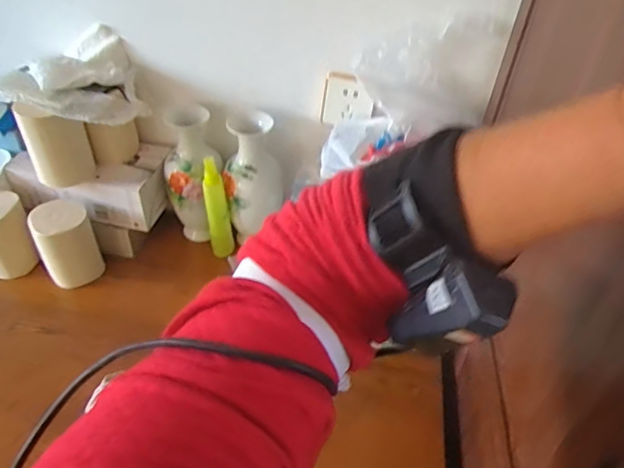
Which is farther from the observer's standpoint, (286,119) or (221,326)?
(286,119)

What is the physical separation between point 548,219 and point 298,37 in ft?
2.17

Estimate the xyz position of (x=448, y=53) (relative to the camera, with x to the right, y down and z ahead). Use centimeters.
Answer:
(19.4, -25.6, 71.1)

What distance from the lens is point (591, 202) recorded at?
21.4 cm

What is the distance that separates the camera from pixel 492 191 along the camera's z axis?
0.783 ft

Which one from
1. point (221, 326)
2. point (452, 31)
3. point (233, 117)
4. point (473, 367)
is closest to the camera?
point (221, 326)

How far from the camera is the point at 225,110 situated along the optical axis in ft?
2.67

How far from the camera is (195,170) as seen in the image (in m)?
0.83

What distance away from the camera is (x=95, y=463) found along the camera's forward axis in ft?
0.65

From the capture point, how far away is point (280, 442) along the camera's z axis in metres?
0.24

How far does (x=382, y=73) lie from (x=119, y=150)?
0.45m

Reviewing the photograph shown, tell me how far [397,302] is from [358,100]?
0.58 metres

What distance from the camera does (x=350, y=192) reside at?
0.940 feet

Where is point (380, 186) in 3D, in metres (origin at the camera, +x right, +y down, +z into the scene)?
(0.038, -0.026, 0.276)

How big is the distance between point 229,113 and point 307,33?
0.17 m

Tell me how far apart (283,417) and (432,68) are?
60.2 cm

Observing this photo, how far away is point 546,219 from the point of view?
0.23m

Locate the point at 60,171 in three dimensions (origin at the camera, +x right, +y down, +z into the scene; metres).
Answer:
(-0.404, -0.101, 0.802)

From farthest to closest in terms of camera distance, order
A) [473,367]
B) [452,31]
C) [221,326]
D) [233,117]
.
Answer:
[233,117], [452,31], [473,367], [221,326]

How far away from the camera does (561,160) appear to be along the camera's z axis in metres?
0.21

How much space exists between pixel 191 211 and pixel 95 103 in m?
0.23

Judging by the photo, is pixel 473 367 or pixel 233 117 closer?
pixel 473 367

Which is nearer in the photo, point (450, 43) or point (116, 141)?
point (450, 43)
